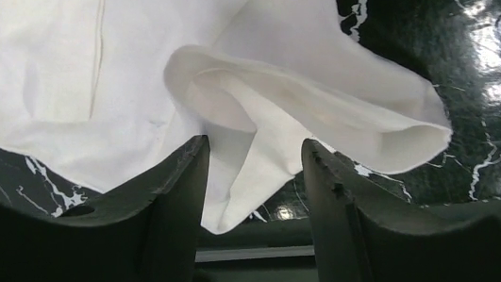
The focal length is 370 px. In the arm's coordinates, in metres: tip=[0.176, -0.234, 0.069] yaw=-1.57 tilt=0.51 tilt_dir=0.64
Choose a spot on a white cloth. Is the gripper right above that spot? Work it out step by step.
White cloth: at (211, 14)
Going straight down, the gripper lands at: (283, 103)
Offset right in the image ≈ -0.044 m
Offset up in the image ≈ 0.039 m
Image right, in the arm's axes = (cos(yaw), sin(yaw)) = (cos(-1.57), sin(-1.57)) = (0.001, -1.000)
Image up, in the arm's axes = (-sin(yaw), cos(yaw)) = (1.000, 0.001)
Move = offset right × image right + offset up × image up = -0.044 × (0.001, -1.000) + 0.039 × (1.000, 0.001) = (0.039, 0.044) m
Goal = tip + move = (0.176, -0.234) + (0.039, 0.044) = (0.215, -0.190) m
Distance to move = √(0.039² + 0.044²) = 0.059 m
Lined up (within 0.02 m)? 0.059 ≥ 0.02, so no
